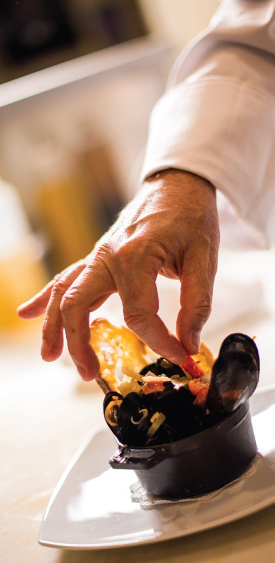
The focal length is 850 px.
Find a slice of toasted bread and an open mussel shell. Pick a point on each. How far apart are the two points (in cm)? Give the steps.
Slice of toasted bread: pixel (128, 356), depth ≈ 75.7 cm
Open mussel shell: pixel (233, 374), depth ≈ 62.6 cm
Offset across the image ≈ 7.9 cm
Depth offset = 75.7 − 62.6 = 13.1 cm
Total distance = √(offset across the image² + depth offset²) = √(7.9² + 13.1²) = 15.3 cm
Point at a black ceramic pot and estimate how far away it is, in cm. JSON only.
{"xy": [193, 458], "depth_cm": 63.4}
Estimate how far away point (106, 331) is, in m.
0.758
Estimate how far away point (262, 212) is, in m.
0.930
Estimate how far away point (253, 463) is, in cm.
66.8
